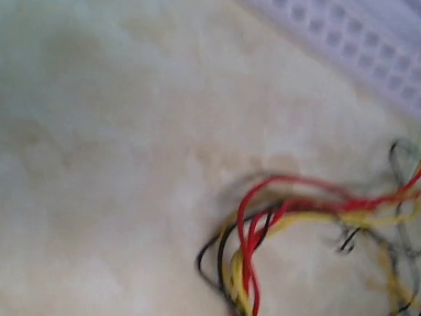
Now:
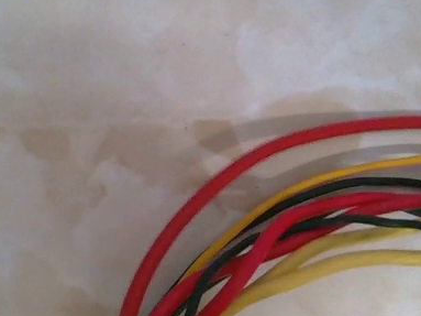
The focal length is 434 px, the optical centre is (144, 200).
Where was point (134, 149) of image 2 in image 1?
[231, 164]
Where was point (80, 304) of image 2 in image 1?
[213, 221]
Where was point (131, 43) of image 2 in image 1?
[231, 126]
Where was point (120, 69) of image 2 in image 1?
[227, 135]
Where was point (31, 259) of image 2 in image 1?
[197, 200]
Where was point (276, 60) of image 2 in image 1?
[274, 140]
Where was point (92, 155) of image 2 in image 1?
[218, 164]
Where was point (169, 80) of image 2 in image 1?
[242, 142]
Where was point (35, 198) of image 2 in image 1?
[200, 177]
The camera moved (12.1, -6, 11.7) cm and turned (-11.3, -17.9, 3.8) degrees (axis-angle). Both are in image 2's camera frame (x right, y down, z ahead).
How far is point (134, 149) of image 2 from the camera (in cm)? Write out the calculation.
Same point in image 1: (231, 164)
Lens distortion: small
Without the rotation = (231, 164) rotated by (11.3, 17.9, -3.8) degrees = (388, 52)
Parallax in x = 388 - 134 = 254 px
Pixels from centre = 388 - 144 = 244 px
Depth = (focal length × move right - pixels from centre × move ahead) / parallax = (434 × 12.1 - 244 × 11.7) / 254 = (5251.4 - 2854.8) / 254 = 2396.6 / 254 = 9.4 cm
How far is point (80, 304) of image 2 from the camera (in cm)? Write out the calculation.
Same point in image 1: (213, 221)
Lens distortion: small
Without the rotation = (213, 221) rotated by (11.3, 17.9, -3.8) degrees = (365, 122)
Parallax in x = 365 - 80 = 285 px
Pixels from centre = 365 - 144 = 221 px
Depth = (focal length × move right - pixels from centre × move ahead) / parallax = (434 × 12.1 - 221 × 11.7) / 285 = (5251.4 - 2585.7) / 285 = 2665.7 / 285 = 9.4 cm
